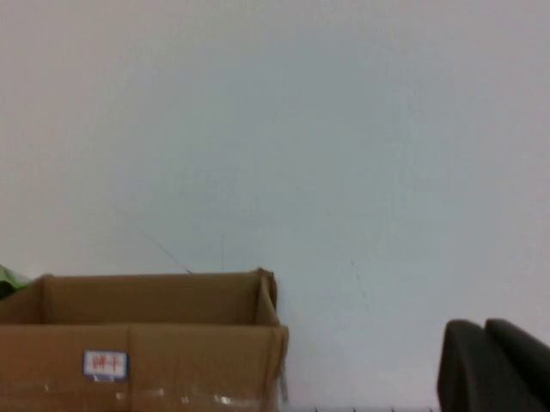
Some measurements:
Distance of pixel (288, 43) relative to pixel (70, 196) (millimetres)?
302 millimeters.
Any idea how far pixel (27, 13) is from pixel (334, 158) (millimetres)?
360 millimeters.
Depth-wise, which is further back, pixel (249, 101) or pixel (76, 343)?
Pixel (249, 101).
